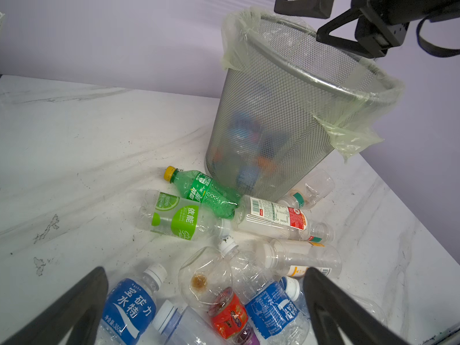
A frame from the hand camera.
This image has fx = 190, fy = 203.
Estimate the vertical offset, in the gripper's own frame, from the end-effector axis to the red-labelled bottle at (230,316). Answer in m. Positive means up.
-0.194

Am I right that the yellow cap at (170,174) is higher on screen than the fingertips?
Yes.

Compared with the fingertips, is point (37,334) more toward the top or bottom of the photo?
Bottom.

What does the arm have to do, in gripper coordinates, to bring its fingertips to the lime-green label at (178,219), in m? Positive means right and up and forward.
-0.044, -0.124, 0.191

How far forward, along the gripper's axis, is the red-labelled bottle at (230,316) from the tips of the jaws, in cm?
8.9

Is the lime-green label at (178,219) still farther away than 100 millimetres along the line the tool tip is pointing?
Yes.

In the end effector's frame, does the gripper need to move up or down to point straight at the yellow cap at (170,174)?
down

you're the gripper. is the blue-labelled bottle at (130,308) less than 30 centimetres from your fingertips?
Yes.

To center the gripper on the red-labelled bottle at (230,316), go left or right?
right

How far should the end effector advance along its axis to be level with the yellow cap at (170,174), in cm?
28.7

